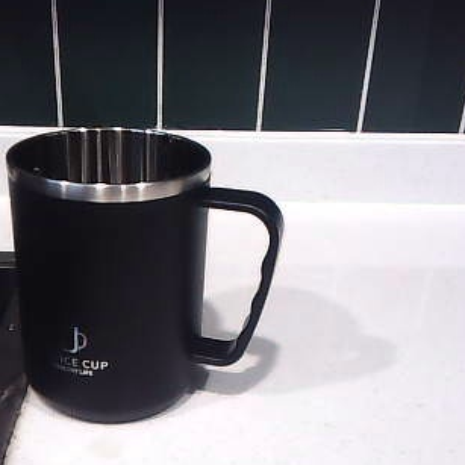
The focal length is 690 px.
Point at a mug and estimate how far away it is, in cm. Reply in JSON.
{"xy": [109, 277], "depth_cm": 26.3}
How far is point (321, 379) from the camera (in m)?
0.334
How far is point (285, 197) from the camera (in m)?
0.545
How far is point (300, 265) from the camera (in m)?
0.450
